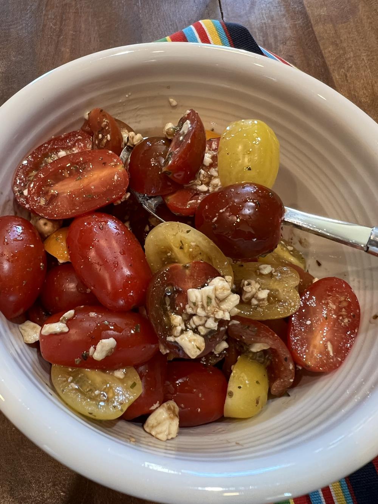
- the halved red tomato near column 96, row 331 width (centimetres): 2
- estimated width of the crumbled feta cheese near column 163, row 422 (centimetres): 1
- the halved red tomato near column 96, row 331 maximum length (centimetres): 3
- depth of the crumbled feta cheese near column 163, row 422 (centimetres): 16
